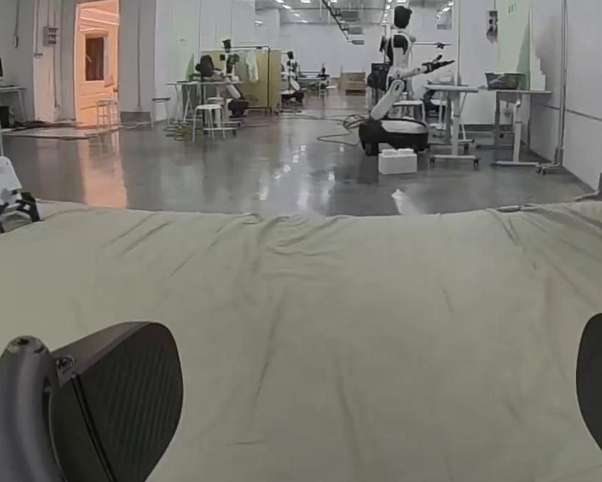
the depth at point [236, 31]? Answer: Looks like 6.65 m.
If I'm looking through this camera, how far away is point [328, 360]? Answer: It's about 0.53 m away.
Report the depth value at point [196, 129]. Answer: I'd estimate 5.67 m.
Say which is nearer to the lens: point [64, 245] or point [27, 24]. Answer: It looks like point [64, 245] is nearer.
